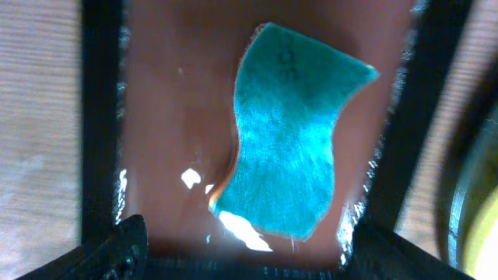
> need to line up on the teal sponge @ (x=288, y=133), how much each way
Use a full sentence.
To line the gripper up with the teal sponge @ (x=288, y=133), it should move 23 millimeters right and 11 millimeters up.
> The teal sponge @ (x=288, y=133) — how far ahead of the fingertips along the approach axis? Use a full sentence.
In the pointing direction, the distance still to close between the jaws and the teal sponge @ (x=288, y=133) is 64 millimeters.
